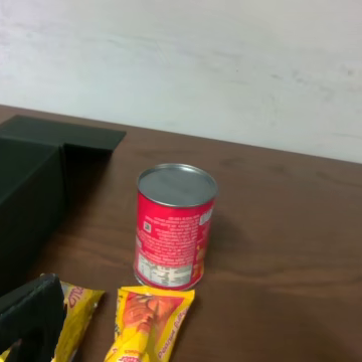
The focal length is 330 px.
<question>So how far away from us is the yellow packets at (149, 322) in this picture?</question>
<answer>23.6 cm</answer>
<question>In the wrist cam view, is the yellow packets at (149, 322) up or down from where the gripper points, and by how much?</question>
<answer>12.1 cm down</answer>
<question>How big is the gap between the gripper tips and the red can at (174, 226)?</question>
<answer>17.1 cm</answer>
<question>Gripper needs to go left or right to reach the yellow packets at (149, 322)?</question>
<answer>left</answer>
